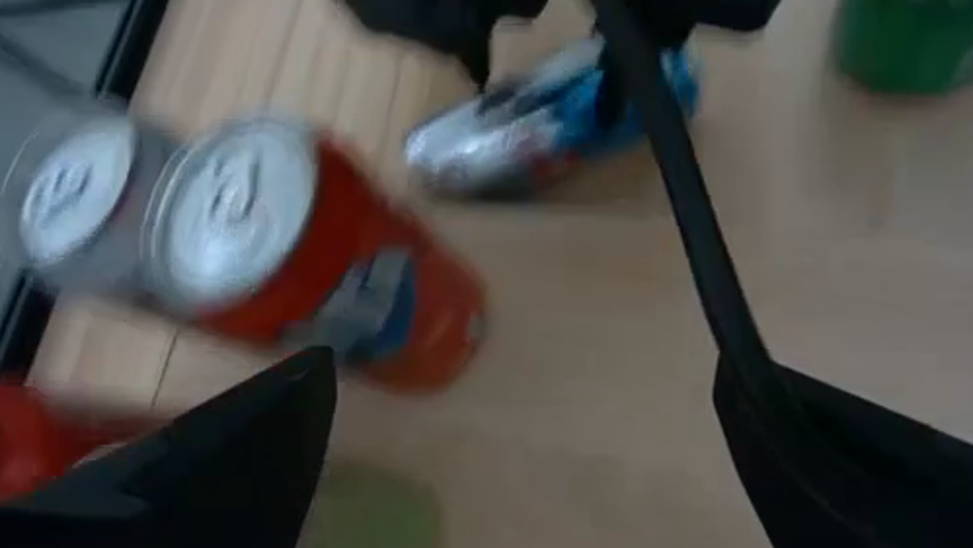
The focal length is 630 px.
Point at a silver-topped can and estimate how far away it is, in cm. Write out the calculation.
Pixel: (86, 168)
Edges: (57, 288), (103, 105)
Span in pixels = sqrt((103 - 57)**2 + (288 - 105)**2) = 189 px
Actual span ~ 6.0 cm
Distance = focal length * actual span / span in pixels = 630 * 6.0 / 189 = 20.0 cm
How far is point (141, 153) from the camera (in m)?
0.19
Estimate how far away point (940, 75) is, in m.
0.24
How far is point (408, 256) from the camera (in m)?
0.19
